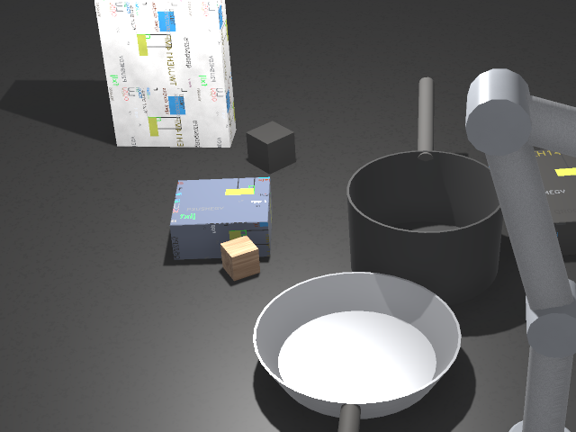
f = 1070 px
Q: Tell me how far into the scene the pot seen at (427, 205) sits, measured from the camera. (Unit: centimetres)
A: Looks like 150 cm.
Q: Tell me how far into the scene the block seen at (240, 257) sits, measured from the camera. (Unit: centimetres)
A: Looks like 141 cm.
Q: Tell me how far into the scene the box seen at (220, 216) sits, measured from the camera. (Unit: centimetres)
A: Looks like 145 cm.
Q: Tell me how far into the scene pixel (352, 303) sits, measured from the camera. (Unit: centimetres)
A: Looks like 135 cm.
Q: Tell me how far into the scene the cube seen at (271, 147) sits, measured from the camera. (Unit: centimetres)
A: Looks like 163 cm.
